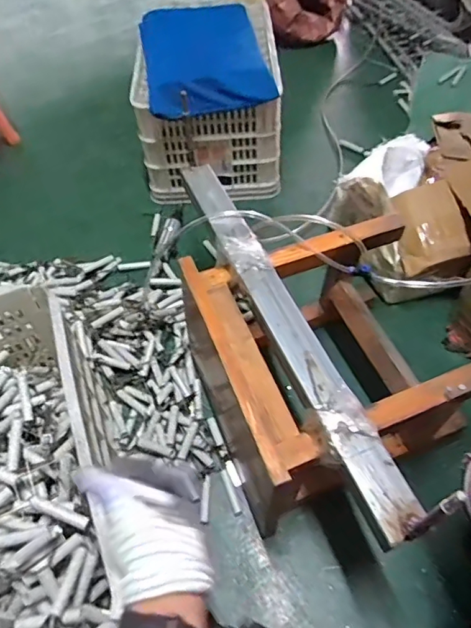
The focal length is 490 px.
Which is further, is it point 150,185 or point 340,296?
point 150,185

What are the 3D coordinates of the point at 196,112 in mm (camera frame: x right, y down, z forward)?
(-90, -458, 1105)

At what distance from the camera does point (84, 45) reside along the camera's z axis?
1757mm

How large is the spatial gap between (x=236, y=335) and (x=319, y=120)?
97.3cm

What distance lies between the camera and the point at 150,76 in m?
1.122

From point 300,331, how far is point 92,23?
5.867 ft

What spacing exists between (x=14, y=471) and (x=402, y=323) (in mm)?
801

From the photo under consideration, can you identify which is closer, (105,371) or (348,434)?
(348,434)

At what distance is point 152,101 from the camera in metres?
1.070

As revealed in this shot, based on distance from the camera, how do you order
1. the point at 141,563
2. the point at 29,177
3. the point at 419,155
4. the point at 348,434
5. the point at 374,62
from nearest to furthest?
1. the point at 141,563
2. the point at 348,434
3. the point at 419,155
4. the point at 29,177
5. the point at 374,62

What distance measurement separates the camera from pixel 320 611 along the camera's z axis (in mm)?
756

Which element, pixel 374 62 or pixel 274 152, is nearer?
pixel 274 152

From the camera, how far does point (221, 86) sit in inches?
41.73

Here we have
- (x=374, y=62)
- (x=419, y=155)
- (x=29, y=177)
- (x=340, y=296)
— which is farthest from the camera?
(x=374, y=62)

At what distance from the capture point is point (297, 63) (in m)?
1.543

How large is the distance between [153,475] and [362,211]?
0.697 metres

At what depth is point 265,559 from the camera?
0.800 meters

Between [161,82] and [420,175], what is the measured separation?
24.27 inches

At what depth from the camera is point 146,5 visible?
2030 mm

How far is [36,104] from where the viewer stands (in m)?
1.547

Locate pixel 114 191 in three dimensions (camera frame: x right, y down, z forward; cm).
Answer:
(-33.1, -33.3, 132.7)

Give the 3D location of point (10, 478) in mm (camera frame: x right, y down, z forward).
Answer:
(-294, 215, 637)

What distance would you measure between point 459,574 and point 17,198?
1.323 metres
